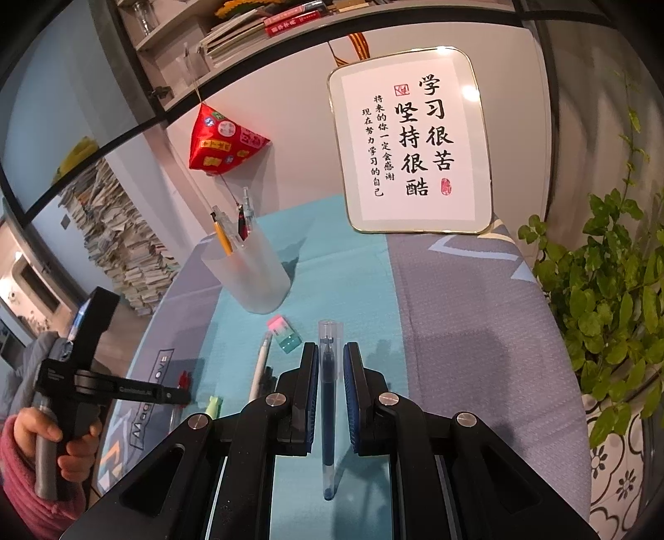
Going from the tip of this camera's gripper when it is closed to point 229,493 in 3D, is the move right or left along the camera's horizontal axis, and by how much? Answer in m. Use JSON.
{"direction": "left", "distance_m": 0.024}

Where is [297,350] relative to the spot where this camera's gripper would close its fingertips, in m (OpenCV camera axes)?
(-0.034, 0.031, 0.123)

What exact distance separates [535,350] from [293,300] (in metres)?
0.264

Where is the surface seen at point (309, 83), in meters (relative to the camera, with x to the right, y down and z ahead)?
(-0.047, -0.459, 0.455)

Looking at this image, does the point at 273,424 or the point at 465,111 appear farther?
the point at 465,111

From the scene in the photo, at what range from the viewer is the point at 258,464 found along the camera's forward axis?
0.051 metres

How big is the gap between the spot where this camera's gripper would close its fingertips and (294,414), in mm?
56

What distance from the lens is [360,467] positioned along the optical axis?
15.3cm

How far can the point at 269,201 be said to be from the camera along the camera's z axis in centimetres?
71.0

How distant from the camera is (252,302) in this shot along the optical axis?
0.291m

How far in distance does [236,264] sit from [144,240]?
101.9cm

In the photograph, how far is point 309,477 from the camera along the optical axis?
0.519 ft

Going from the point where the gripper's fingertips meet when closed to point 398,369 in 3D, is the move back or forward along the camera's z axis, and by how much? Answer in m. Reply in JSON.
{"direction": "forward", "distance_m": 0.073}

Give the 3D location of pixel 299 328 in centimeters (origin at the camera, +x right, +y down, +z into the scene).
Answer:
(-3.3, 4.8, 27.1)

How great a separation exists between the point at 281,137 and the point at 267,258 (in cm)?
44.6

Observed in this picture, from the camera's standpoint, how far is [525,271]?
21.1 centimetres

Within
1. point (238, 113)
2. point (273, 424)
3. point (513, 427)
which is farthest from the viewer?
point (238, 113)

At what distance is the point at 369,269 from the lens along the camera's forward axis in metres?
0.294

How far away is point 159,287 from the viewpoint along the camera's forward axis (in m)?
1.159

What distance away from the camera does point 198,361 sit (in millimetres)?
286

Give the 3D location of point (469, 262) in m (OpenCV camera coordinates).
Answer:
(0.152, -0.023, 0.249)

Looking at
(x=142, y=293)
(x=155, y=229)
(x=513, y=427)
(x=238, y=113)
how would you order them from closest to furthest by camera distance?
(x=513, y=427), (x=238, y=113), (x=155, y=229), (x=142, y=293)

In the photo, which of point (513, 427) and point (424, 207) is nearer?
point (513, 427)

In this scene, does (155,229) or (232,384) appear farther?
(155,229)

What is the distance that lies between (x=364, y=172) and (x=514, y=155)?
0.528 metres

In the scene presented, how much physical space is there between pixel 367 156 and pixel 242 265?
20.4cm

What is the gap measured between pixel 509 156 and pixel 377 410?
73.7 centimetres
